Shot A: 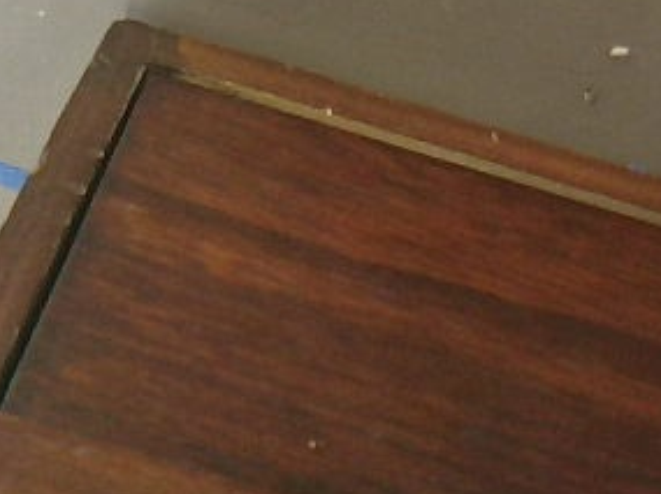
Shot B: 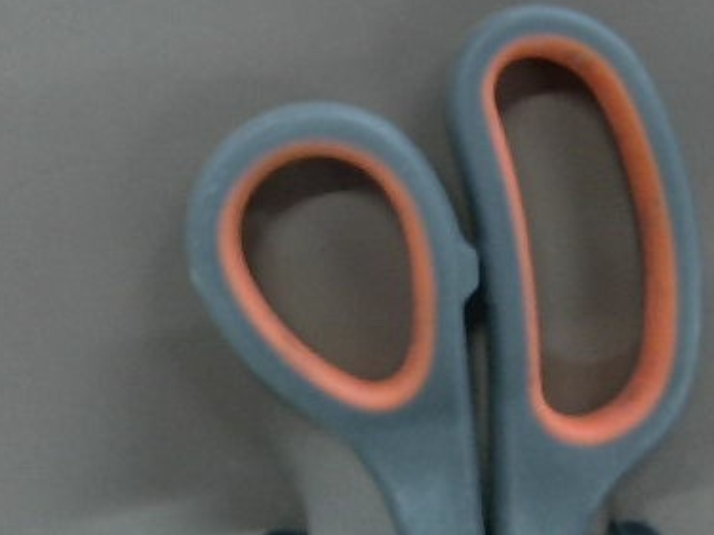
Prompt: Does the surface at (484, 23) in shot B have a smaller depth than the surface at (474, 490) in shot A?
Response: yes

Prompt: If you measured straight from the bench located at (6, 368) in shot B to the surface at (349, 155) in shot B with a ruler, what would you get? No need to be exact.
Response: ~64 millimetres

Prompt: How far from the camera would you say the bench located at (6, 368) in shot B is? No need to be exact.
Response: ~143 millimetres

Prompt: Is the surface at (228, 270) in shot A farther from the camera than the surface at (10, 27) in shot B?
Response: yes

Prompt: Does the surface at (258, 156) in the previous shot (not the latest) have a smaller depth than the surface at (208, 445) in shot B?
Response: no

